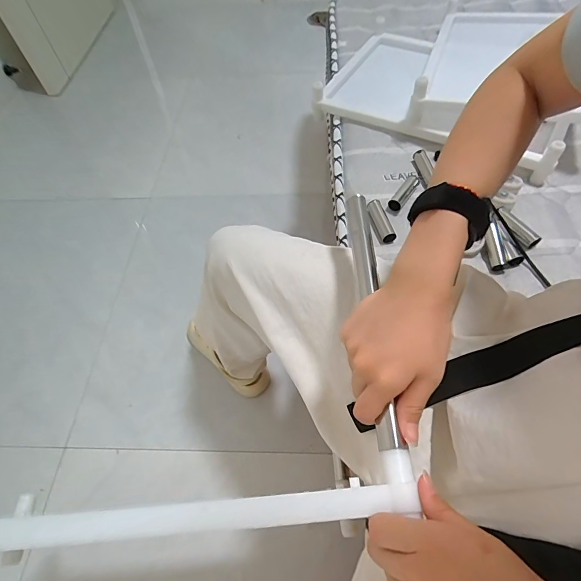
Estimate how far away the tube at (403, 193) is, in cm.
60.7
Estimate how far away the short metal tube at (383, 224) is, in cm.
57.3
